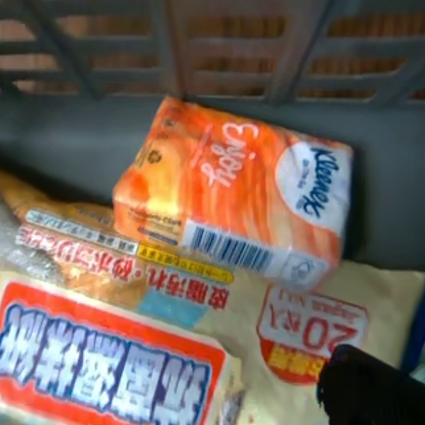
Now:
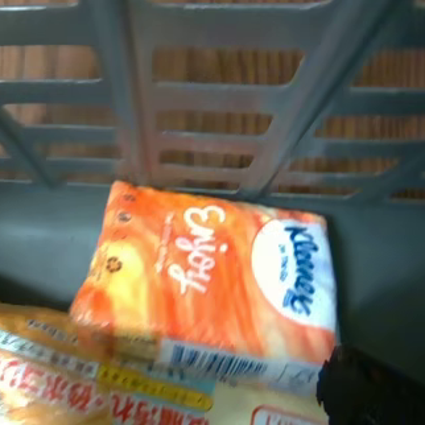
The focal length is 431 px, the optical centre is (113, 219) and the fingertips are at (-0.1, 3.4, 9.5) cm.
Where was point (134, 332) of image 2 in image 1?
[163, 211]
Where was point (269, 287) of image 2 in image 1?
[287, 191]
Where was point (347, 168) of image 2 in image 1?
[364, 69]
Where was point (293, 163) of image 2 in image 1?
[313, 65]
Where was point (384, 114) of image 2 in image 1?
[388, 11]
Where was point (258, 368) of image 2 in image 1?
[266, 255]
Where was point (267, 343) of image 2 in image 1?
[276, 234]
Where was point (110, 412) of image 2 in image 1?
[147, 281]
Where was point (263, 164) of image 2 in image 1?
[285, 67]
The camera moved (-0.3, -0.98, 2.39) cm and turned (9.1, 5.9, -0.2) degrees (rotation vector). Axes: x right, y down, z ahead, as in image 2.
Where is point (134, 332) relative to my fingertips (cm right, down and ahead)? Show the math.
Match in image 1: (163, 211)
Lens distortion: small
Corrected for the turn = (163, 211) rotated by (-9.1, -5.9, 0.2) degrees = (118, 280)
Disparity in y = 280 − 332 = -52 px
Pixels from centre = 280 − 219 = 61 px
Depth = (focal length × move down − pixels from centre × move ahead) / disparity = (431 × (-0.98) − 61 × 2.39) / (-52) = (-422.38 − 145.79) / (-52) = -568.17 / (-52) = 10.9 cm
Right of the camera = (x − centre x) × depth / focal length = (134 − 113) × 10.9 / 431 = 0.5 cm
Down from the camera = (y − centre y) × depth / focal length = (332 − 219) × 10.9 / 431 = 2.9 cm
From the fingertips = (right, down, depth) − fingertips = (0.5, 2.9, 10.9) − (-0.1, 3.4, 9.5) = (0.6, -0.5, 1.4) cm
Between the fingers? maybe
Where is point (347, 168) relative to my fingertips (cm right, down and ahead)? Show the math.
Match in image 1: (364, 69)
Lens distortion: small
Corrected for the turn = (364, 69) rotated by (-9.1, -5.9, 0.2) degrees = (300, 149)
Disparity in x = 300 − 347 = -47 px
Pixels from centre = 300 − 113 = 187 px
Depth = (focal length × move right − pixels from centre × move ahead) / disparity = (431 × (-0.3) − 187 × 2.39) / (-47) = (-129.3 − 446.93) / (-47) = -576.23 / (-47) = 12.3 cm
Right of the camera = (x − centre x) × depth / focal length = (347 − 113) × 12.3 / 431 = 6.7 cm
Down from the camera = (y − centre y) × depth / focal length = (168 − 219) × 12.3 / 431 = -1.5 cm
From the fingertips = (right, down, depth) − fingertips = (6.7, -1.5, 12.3) − (-0.1, 3.4, 9.5) = (6.8, -4.9, 2.8) cm
Between the fingers? no
